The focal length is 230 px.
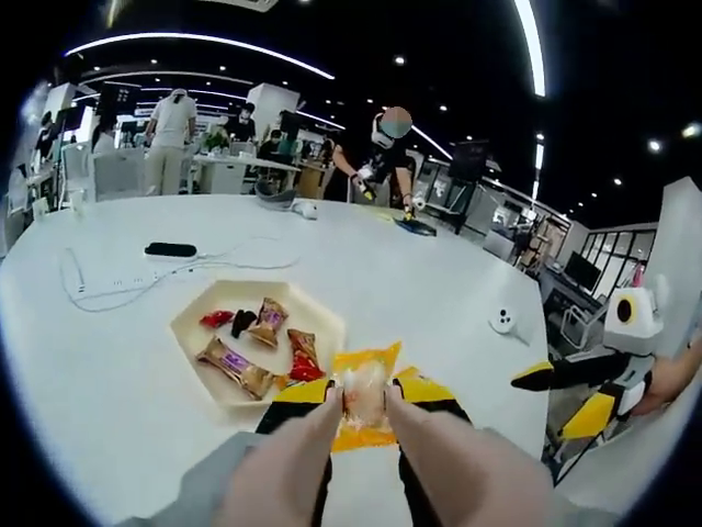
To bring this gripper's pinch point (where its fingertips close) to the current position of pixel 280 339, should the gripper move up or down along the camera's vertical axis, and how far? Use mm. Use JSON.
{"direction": "down", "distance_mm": 22}

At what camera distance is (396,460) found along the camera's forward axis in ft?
0.48

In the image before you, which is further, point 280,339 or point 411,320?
point 411,320

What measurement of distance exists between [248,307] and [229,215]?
28.2 centimetres

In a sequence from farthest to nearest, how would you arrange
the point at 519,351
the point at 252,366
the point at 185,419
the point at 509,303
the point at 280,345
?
the point at 509,303 > the point at 519,351 > the point at 280,345 > the point at 252,366 > the point at 185,419

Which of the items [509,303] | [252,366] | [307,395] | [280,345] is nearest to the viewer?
[307,395]

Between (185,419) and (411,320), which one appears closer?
(185,419)

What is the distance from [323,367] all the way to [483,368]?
20.9cm

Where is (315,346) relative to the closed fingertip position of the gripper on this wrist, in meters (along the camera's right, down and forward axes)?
(-0.043, 0.030, 0.109)

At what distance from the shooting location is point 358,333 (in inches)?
10.47

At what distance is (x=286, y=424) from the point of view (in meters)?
0.06

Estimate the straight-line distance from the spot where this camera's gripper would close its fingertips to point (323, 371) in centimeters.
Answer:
9.9

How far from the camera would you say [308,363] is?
204 mm

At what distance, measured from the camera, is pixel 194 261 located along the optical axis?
28.1 centimetres

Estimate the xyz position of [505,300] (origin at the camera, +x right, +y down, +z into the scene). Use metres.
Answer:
(0.320, 0.066, 0.434)

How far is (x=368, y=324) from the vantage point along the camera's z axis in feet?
0.93

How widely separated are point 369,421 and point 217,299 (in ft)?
0.73

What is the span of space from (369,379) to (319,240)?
0.35m

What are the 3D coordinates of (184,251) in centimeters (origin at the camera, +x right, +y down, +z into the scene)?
(-27.4, -2.9, 29.0)

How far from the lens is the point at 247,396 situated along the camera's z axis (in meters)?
0.16

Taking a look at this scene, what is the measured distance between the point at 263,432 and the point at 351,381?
2.20 inches

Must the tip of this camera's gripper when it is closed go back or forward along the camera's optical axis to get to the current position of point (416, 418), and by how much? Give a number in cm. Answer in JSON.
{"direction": "back", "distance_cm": 5.7}

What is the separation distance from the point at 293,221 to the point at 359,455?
44.0 centimetres

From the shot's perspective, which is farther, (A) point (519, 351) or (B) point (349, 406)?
(A) point (519, 351)

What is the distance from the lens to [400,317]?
1.011 ft

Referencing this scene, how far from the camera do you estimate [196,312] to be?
206mm

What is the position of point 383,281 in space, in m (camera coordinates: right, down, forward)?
(0.039, 0.018, 0.372)
